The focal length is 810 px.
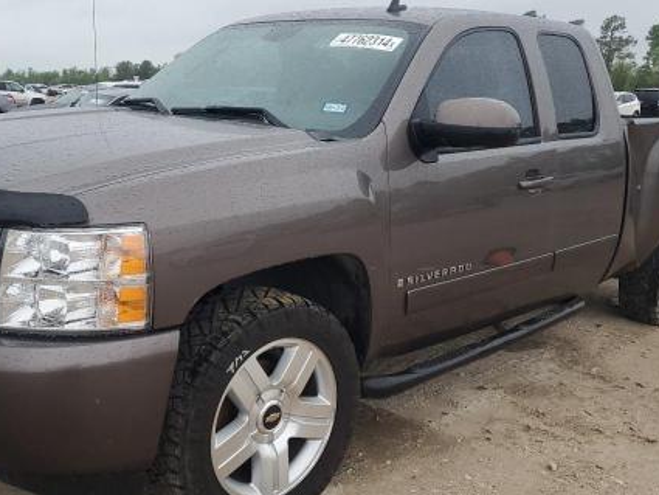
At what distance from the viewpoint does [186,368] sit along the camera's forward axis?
237 centimetres

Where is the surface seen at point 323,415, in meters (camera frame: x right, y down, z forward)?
(-0.02, 0.58, 2.81)

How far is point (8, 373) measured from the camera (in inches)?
80.5

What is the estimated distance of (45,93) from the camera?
39.3 meters

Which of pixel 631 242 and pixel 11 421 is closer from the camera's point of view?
pixel 11 421

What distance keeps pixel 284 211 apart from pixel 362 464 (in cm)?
125

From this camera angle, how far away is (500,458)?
3379mm

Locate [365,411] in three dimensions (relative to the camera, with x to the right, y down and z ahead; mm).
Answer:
(164, 764, 3756)

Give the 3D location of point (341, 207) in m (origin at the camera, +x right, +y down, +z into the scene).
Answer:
(0.04, -0.13, 2.71)

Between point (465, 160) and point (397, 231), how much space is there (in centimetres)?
50

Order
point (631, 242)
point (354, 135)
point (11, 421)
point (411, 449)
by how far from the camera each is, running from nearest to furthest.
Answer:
point (11, 421) → point (354, 135) → point (411, 449) → point (631, 242)

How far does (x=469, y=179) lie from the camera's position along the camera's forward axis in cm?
321

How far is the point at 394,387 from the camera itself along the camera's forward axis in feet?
10.1

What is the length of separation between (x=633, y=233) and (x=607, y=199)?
457 millimetres

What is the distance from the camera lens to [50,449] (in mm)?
2128

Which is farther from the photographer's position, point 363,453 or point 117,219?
point 363,453

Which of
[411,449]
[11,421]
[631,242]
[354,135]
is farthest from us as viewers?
[631,242]

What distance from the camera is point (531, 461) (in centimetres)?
336

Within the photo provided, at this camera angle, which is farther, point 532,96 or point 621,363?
point 621,363

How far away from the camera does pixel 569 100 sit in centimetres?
401

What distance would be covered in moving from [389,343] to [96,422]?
131 centimetres

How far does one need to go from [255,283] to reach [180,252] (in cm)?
49
